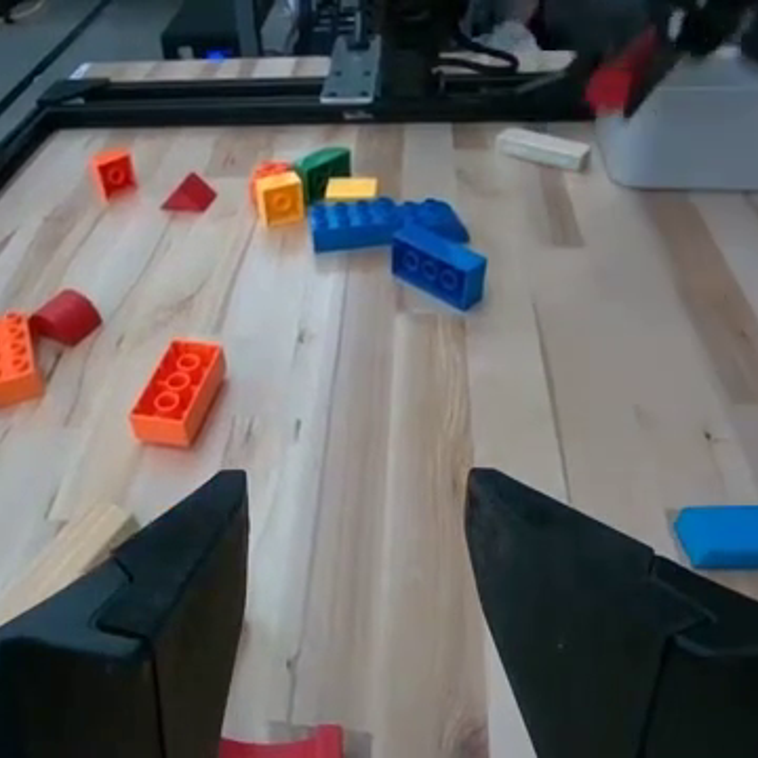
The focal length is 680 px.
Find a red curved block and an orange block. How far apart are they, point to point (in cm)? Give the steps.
Red curved block: at (64, 323), depth ≈ 43.8 cm
Orange block: at (182, 390), depth ≈ 37.4 cm
Gap across the image ≈ 9.6 cm
Depth gap = 43.8 - 37.4 = 6.4 cm
Straight-line distance = √(gap across the image² + depth gap²) = √(9.6² + 6.4²) = 11.5 cm
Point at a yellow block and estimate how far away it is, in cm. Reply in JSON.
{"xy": [350, 188], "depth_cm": 52.6}
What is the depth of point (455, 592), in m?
0.299
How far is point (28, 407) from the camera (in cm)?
40.6
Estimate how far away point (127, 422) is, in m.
0.391
